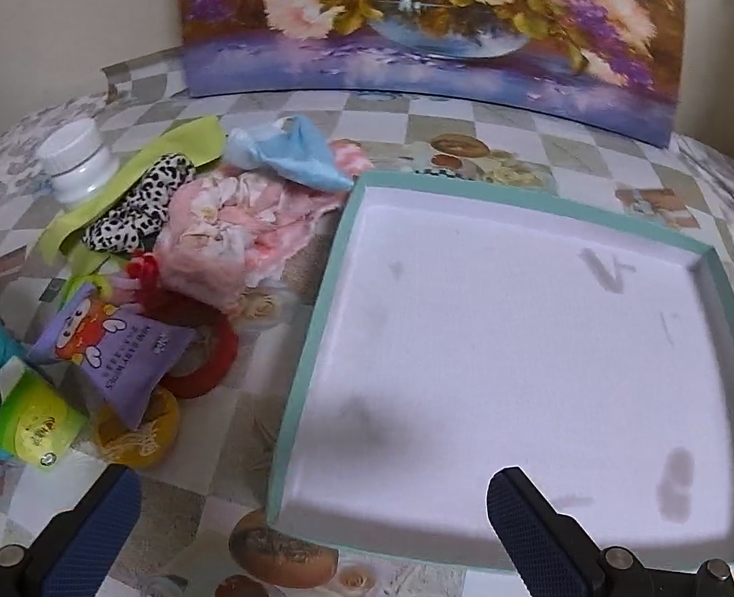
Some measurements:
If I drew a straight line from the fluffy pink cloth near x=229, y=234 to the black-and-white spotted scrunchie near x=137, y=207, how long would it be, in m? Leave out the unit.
0.078
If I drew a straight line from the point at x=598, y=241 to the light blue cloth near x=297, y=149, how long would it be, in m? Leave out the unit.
0.225
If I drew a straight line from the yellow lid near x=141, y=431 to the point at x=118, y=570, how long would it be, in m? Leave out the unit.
0.078
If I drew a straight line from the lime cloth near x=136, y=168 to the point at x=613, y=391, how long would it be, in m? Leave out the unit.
0.333
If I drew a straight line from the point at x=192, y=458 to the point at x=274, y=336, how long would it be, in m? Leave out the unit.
0.085
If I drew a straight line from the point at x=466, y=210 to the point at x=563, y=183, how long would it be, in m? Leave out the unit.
0.114
